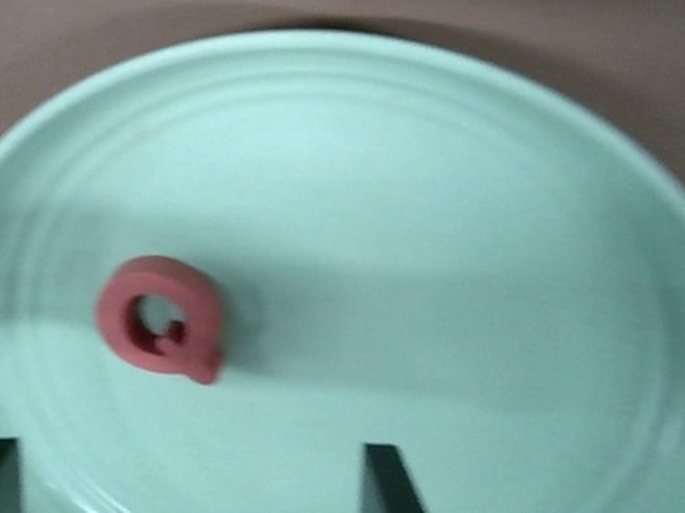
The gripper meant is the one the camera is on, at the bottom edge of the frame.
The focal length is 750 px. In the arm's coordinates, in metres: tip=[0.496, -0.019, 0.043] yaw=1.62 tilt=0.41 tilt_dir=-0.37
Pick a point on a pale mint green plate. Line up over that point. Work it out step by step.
Pale mint green plate: at (467, 279)
Spot straight below the gripper: (227, 368)
Error right in the picture ≈ 0.060 m
Error up in the picture ≈ 0.032 m
Picture right, in the arm's axes = (cos(yaw), sin(yaw)) = (cos(1.62), sin(1.62)) = (-0.049, 0.999)
Picture up, in the arm's axes = (-sin(yaw), cos(yaw)) = (-0.999, -0.049)
Move = error right * picture right + error up * picture up = 0.060 * (-0.049, 0.999) + 0.032 * (-0.999, -0.049) = (-0.035, 0.058) m
Target = tip + move = (0.496, -0.019) + (-0.035, 0.058) = (0.461, 0.039) m
Distance to move = sqrt((-0.035)^2 + 0.058^2) = 0.068 m
Already lined up (within 0.02 m)? 0.068 >= 0.02, so no
